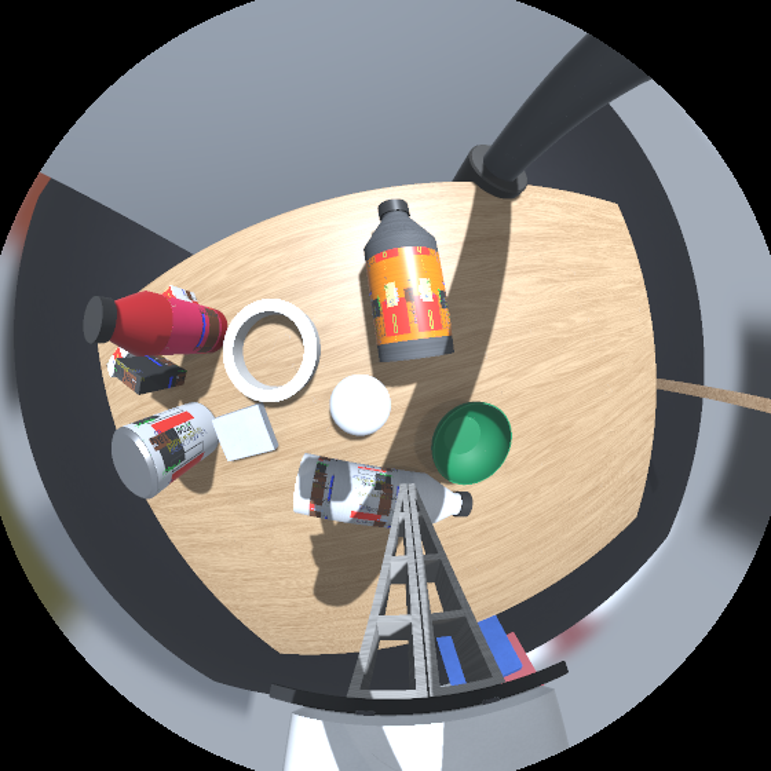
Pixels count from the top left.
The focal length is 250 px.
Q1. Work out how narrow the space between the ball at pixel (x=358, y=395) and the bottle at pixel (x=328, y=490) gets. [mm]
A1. 32

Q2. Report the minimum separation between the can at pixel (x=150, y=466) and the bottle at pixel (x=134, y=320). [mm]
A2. 58

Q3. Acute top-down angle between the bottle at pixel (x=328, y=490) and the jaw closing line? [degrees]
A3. 13

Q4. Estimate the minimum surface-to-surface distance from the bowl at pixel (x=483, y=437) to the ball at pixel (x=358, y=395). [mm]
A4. 49

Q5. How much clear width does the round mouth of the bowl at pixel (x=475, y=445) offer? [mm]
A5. 87

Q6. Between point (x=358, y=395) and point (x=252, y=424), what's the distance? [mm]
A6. 125

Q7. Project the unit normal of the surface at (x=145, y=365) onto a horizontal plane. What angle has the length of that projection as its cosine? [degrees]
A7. 0

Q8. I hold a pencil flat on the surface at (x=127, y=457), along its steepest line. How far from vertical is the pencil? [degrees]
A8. 90

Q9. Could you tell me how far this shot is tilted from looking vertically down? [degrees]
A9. 9

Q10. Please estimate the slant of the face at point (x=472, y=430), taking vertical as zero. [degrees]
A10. 88

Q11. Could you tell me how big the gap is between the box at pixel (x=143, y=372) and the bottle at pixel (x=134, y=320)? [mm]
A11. 32

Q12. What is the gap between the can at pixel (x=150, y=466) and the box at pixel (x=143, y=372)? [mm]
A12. 23

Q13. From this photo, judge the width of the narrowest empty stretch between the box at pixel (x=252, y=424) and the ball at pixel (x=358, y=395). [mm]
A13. 75

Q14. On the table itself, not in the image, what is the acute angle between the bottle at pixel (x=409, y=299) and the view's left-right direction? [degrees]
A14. 82

